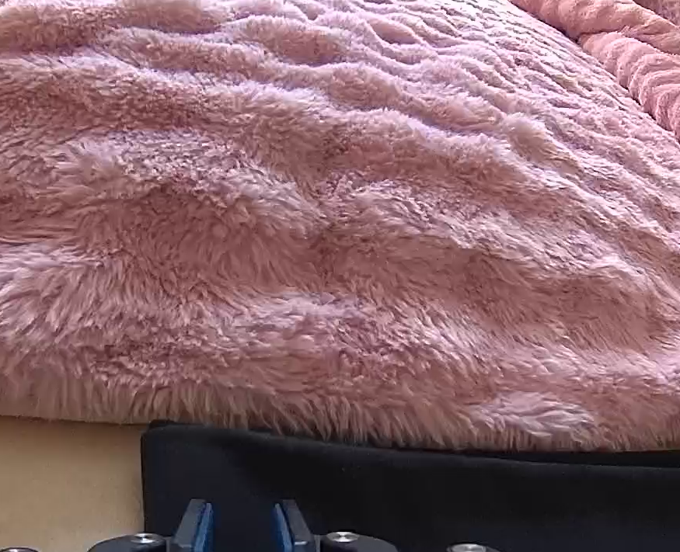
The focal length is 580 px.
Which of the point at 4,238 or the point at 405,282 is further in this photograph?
the point at 405,282

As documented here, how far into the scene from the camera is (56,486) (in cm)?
17.2

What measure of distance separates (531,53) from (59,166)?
707mm

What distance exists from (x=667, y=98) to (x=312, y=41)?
2.634ft

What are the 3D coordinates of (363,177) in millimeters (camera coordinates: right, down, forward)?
(12, -50, 289)

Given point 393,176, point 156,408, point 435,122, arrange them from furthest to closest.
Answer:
point 435,122
point 393,176
point 156,408

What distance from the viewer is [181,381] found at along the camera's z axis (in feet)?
0.63

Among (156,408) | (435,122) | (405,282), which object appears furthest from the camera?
(435,122)

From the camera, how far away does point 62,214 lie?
0.21 metres

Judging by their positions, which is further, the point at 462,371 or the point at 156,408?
the point at 462,371

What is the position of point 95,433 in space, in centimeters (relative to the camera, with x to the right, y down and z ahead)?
(-8.8, 5.6, 19.1)

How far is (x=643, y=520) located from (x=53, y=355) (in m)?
0.27

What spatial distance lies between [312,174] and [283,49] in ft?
0.43

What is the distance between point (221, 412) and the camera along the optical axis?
197 mm

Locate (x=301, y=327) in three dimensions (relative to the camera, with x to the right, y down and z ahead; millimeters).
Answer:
(-14, 19, 218)

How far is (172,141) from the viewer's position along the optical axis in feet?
0.83

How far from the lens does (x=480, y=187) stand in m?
0.32

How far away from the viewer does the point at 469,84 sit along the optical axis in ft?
1.41

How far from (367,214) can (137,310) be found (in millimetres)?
114

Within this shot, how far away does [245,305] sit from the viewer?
0.713 ft

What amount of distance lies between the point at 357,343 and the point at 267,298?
39 millimetres

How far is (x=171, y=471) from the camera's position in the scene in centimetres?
17.5

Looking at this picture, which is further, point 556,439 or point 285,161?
point 285,161
